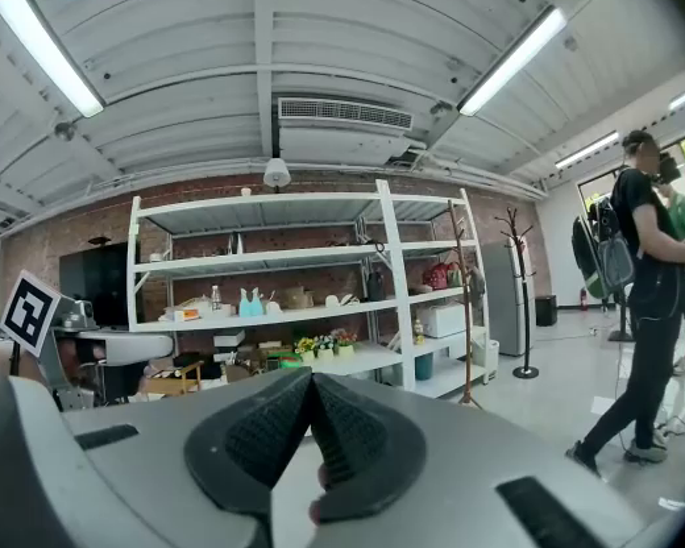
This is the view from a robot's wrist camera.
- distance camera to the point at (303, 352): 1.50 m
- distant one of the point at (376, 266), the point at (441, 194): the point at (441, 194)
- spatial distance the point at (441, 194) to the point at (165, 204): 3.52 m
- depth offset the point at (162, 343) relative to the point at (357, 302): -1.32 m
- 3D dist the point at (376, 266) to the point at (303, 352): 1.18 m
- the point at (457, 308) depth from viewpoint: 1.75 m
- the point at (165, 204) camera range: 1.62 m
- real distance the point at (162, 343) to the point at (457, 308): 2.05 m
